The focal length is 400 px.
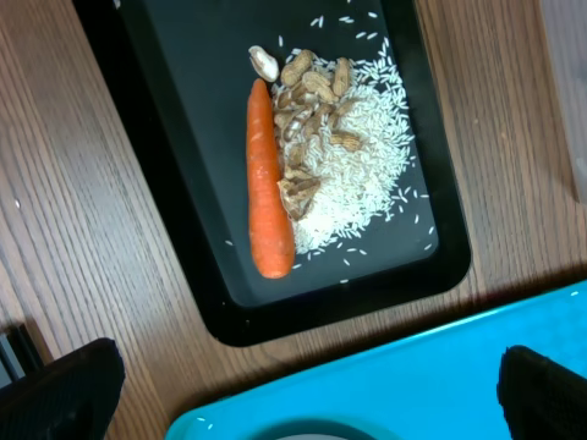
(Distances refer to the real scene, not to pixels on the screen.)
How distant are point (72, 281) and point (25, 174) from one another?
8.8cm

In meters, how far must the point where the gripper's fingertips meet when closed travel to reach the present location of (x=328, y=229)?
0.20

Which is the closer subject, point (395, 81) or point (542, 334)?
point (395, 81)

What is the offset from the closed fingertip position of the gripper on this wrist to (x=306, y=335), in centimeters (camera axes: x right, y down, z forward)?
(0.7, 5.9, 22.5)

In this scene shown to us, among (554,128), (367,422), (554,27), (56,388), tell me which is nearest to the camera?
(56,388)

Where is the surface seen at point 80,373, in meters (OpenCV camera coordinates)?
(-0.043, 0.031, 0.081)

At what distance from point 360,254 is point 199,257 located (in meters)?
0.12

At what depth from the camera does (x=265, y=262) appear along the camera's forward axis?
0.27 m

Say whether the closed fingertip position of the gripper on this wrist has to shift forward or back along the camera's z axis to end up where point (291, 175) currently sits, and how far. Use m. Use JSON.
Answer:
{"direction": "forward", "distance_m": 0.168}

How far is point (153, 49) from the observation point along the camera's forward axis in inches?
10.76

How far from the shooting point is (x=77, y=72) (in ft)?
0.93

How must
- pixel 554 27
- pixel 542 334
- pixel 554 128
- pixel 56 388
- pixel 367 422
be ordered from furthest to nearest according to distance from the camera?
pixel 367 422 → pixel 542 334 → pixel 554 128 → pixel 554 27 → pixel 56 388

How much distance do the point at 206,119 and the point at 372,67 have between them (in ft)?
0.39

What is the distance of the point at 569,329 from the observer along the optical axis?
0.30 meters

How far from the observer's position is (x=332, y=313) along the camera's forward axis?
28.6cm

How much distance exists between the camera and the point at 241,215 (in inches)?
11.71

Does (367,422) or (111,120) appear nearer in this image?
(111,120)

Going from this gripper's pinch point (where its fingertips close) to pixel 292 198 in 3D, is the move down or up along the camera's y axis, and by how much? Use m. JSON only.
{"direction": "up", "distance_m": 0.048}

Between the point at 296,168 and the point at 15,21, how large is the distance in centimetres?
21.6

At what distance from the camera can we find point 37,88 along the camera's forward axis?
286 millimetres

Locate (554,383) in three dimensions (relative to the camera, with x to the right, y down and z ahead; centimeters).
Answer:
(5.0, 3.1, 7.3)

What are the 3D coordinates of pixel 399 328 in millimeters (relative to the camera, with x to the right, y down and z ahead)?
(85, 87, 314)

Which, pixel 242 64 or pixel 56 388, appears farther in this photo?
pixel 242 64

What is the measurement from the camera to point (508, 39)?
0.26 m

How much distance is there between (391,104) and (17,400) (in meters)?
0.26

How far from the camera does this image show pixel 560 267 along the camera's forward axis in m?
0.29

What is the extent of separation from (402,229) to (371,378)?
129 mm
